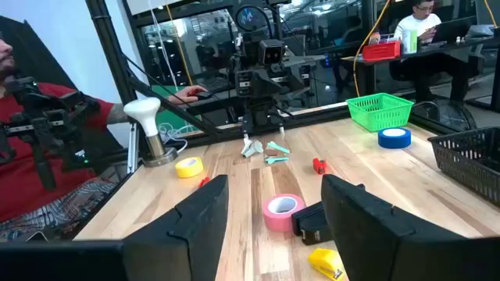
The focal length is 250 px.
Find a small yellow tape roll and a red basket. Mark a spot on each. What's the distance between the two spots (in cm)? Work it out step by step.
Small yellow tape roll: pixel (188, 166), depth ~ 57.4 cm
Red basket: pixel (386, 51), depth ~ 223.9 cm
Gap in the image plane ~ 157.7 cm
Depth gap = 223.9 - 57.4 = 166.5 cm
Straight-line distance = sqrt(gap in the image plane**2 + depth gap**2) = sqrt(157.7**2 + 166.5**2) = 229.3 cm
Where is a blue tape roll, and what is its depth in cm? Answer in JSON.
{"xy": [394, 137], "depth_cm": 51.6}
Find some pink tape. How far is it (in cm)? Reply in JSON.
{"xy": [285, 204], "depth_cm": 37.3}
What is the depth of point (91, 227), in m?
0.46
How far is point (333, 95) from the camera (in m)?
3.43
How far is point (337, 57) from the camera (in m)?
3.32
